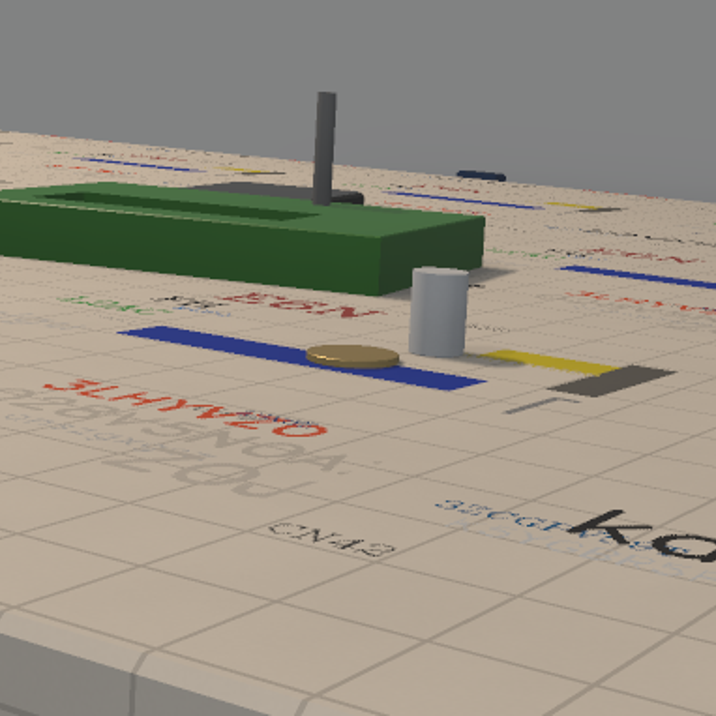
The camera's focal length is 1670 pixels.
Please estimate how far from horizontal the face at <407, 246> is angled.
Approx. 90°.

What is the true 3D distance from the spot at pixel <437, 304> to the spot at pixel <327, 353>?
Approx. 3 centimeters.

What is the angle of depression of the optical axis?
Approx. 10°.

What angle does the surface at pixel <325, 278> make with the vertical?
Approx. 0°.

